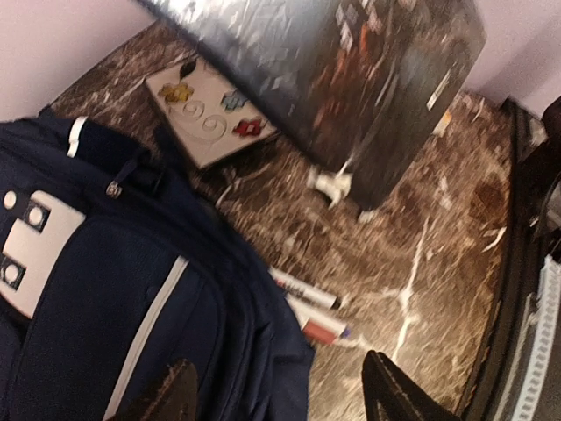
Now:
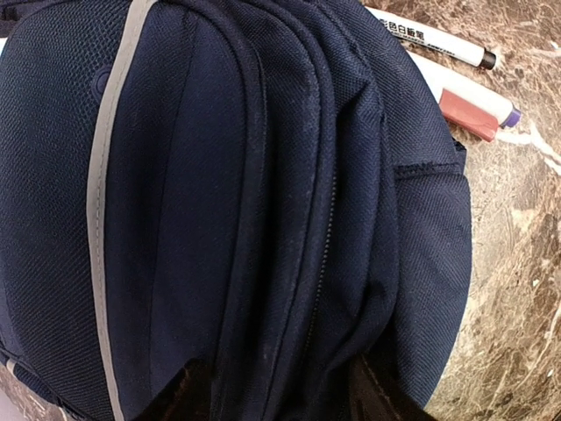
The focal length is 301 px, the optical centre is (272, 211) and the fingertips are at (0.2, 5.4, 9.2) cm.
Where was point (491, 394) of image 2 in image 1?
out of view
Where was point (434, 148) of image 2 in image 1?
[293, 349]
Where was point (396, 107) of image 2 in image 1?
[280, 331]
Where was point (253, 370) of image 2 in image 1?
out of view
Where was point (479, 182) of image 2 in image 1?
[322, 365]
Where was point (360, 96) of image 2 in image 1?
[265, 327]
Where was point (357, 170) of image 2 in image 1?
[258, 357]
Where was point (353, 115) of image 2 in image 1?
[260, 335]
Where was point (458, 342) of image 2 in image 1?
out of view
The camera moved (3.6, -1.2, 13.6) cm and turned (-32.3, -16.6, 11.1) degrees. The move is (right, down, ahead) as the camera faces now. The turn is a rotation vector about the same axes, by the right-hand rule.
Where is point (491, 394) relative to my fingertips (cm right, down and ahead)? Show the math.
Same point in image 1: out of view, so can't triangulate
Estimated depth ~ 12.2 cm
Right of the camera ~ 12.9 cm
Down from the camera ~ 10.8 cm
Offset = (right, down, depth) - fingertips = (12.9, 10.8, 12.2) - (0.2, 5.4, 9.2) = (12.7, 5.4, 3.0) cm
Is that point where the fingertips would close? no
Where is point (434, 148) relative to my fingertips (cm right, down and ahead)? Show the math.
Same point in image 1: (293, 349)
Lens distortion: too large to triangulate
Estimated depth ~ 9.0 cm
Right of the camera ~ 5.4 cm
Down from the camera ~ -2.1 cm
Offset = (right, down, depth) - fingertips = (5.4, -2.1, 9.0) - (0.2, 5.4, 9.2) = (5.2, -7.5, -0.2) cm
Is that point where the fingertips would close? no
